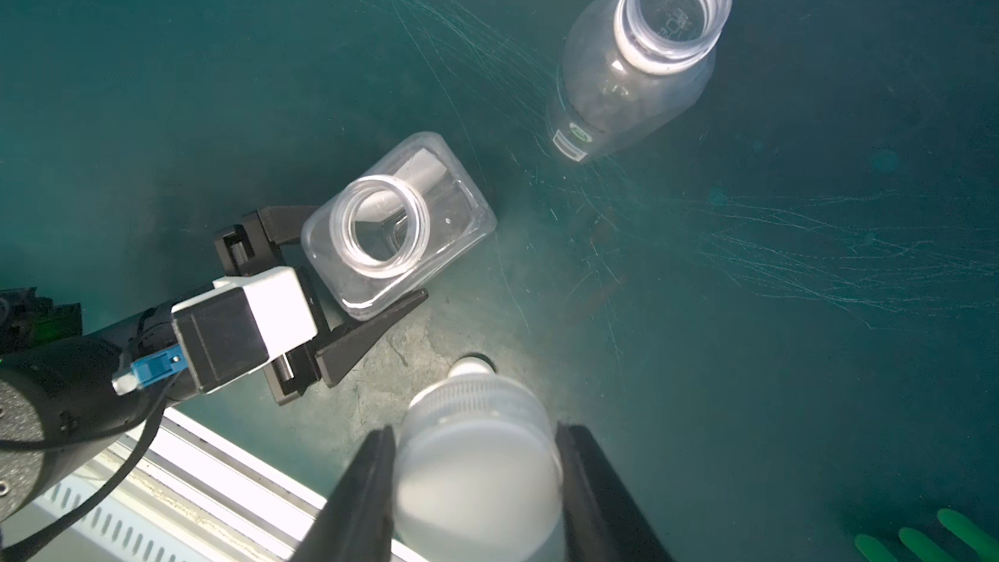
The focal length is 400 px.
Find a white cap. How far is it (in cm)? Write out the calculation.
Location: (478, 467)
Opposite edges: (394, 467), (561, 467)
Span in the image = 561 - 394 = 167 px
Actual span ≈ 3.6 cm
Distance = focal length * actual span / span in the image = 400 * 3.6 / 167 = 8.6 cm
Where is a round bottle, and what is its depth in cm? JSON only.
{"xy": [631, 64], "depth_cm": 17.0}
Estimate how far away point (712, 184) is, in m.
0.305
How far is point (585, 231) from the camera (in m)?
0.314
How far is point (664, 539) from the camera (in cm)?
30.1
